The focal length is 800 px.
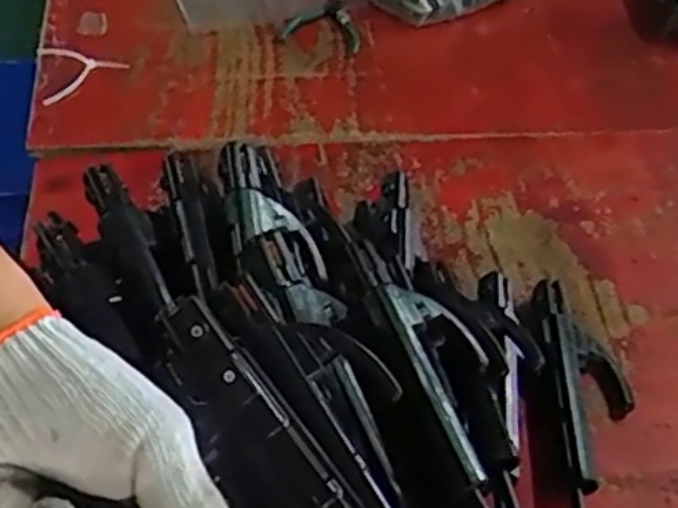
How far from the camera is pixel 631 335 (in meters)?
0.710

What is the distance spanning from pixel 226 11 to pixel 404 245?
1.602ft

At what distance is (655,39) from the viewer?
3.505 feet

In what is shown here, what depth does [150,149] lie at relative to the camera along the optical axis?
833 mm

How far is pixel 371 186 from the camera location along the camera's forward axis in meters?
0.815

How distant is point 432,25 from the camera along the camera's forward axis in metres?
1.032

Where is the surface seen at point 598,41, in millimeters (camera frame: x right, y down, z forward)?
(308, -250, 988)

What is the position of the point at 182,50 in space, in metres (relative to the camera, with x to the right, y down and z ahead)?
(-0.183, -0.237, 0.956)

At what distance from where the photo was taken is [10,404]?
0.290 metres

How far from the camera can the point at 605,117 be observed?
3.152ft

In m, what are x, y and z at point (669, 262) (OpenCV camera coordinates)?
(0.317, 0.009, 0.783)

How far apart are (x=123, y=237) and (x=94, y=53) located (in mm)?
410

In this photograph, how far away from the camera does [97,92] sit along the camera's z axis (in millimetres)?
910

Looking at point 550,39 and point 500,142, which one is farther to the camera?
point 550,39

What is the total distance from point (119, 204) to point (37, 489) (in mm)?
368

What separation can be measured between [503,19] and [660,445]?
1.886 ft

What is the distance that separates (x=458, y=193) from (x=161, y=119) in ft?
1.084

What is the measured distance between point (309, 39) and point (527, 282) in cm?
42.8

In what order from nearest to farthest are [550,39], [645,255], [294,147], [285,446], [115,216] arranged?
1. [285,446]
2. [115,216]
3. [645,255]
4. [294,147]
5. [550,39]

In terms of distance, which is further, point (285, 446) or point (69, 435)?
point (285, 446)

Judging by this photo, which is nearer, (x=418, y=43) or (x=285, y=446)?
(x=285, y=446)

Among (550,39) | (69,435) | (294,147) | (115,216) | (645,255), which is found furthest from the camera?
(550,39)

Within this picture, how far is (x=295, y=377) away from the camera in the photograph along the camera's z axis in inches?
19.43
